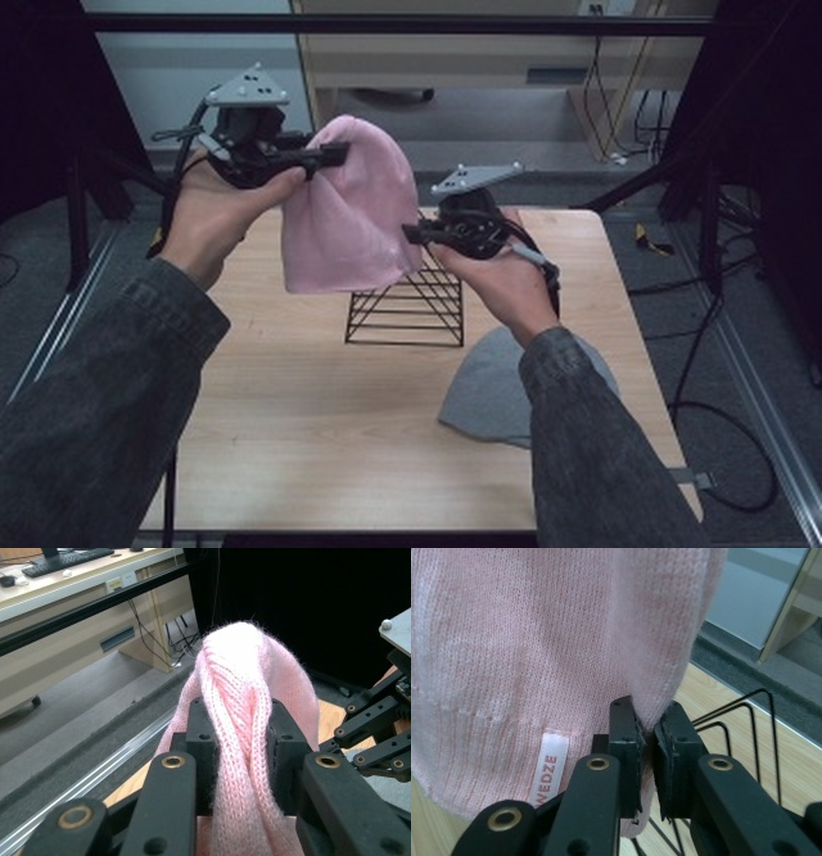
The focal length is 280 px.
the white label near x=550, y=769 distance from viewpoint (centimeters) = 14.0
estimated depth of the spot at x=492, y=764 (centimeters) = 14.1
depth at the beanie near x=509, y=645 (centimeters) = 11.9
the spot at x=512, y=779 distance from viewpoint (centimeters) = 14.7
